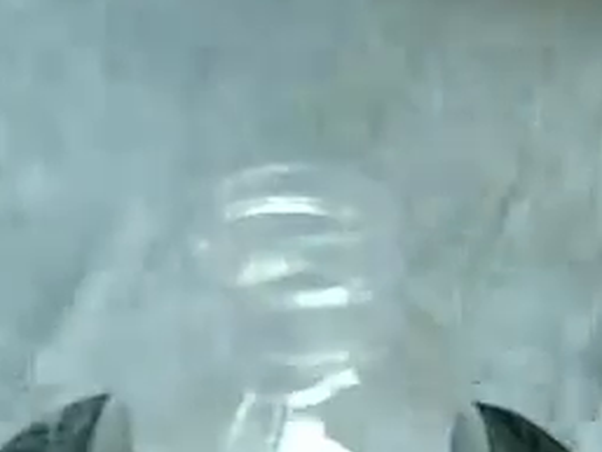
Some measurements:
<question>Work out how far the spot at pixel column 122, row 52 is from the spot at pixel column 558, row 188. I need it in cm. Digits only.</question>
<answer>7.8</answer>
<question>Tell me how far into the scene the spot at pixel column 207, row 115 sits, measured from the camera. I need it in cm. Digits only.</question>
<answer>17.9</answer>
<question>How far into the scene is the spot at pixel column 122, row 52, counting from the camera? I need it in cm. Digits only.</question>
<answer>17.7</answer>
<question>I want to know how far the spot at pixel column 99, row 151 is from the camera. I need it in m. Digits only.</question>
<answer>0.180</answer>
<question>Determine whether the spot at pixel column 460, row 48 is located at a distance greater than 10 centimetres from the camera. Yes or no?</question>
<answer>yes</answer>
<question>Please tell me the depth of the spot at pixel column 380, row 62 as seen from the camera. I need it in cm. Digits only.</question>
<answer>17.8</answer>
